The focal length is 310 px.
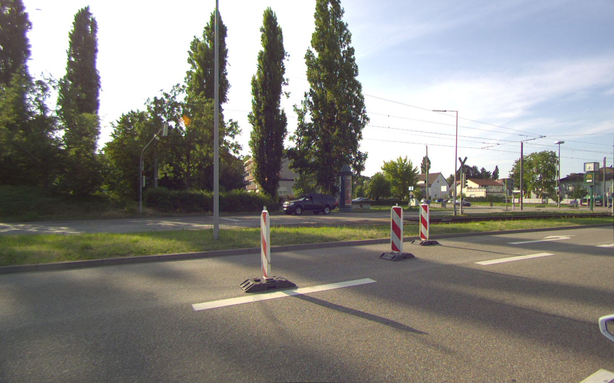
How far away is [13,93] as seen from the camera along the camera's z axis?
2140 centimetres

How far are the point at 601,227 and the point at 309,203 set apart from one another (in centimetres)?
1981

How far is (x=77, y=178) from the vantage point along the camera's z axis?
2296 cm

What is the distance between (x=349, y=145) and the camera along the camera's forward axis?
1624 inches

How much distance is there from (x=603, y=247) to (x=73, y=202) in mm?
28437

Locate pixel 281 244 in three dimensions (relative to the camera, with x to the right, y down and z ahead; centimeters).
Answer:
(-72, 127, 812)

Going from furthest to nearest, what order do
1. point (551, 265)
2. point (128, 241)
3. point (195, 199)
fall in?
point (195, 199) > point (128, 241) > point (551, 265)

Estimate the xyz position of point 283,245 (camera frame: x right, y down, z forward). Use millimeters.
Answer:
(-673, 1280, 8158)

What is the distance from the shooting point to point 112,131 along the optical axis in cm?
4336

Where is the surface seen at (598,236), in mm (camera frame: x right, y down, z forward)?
(10415, 1492, 11345)

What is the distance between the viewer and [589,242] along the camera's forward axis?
9.93 m

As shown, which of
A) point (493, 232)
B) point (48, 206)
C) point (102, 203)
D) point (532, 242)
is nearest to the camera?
point (532, 242)

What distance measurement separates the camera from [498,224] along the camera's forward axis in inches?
526

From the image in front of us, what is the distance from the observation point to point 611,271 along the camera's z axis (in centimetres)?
617

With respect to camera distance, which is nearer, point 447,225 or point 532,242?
point 532,242

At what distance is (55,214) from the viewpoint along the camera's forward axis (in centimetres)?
2055

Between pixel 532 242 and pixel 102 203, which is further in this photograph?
pixel 102 203

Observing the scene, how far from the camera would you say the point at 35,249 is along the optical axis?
659 centimetres

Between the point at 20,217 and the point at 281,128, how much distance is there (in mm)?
29878

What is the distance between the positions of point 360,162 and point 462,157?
59.4ft

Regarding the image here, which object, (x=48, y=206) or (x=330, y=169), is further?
(x=330, y=169)

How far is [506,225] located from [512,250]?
5.76 m

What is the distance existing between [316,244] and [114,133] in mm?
45369
